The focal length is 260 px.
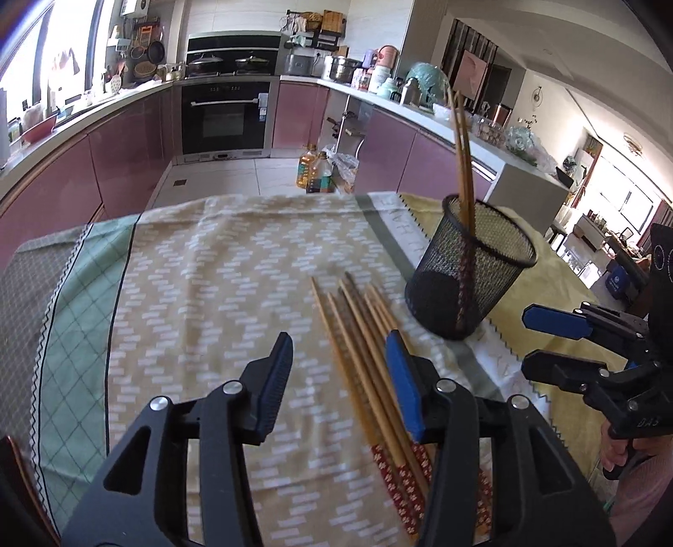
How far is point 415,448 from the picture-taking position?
128mm

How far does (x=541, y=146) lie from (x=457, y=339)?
1094 mm

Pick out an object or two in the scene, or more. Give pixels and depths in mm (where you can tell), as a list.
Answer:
- patterned cloth (210,274): 197 mm
- black mesh cup (471,269)

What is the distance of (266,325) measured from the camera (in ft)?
0.583

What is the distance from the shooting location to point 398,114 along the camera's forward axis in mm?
959

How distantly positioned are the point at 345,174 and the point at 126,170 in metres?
1.295

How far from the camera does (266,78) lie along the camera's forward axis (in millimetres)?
1627

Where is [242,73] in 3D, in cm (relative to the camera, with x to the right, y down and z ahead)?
(-81.5, -167.5, 159.7)

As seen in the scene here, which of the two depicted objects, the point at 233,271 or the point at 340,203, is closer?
the point at 233,271

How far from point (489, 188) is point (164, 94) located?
221.2 cm

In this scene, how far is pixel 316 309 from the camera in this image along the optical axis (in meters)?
0.197

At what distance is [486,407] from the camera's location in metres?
0.064

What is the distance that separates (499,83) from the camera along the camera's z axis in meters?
2.654

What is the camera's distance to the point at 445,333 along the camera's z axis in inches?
7.52

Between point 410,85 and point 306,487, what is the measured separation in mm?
1465

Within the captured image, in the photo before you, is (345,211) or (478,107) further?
(478,107)

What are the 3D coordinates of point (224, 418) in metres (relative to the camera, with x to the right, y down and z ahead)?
(-0.034, 0.043, 0.062)

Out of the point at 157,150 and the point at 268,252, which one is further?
the point at 157,150
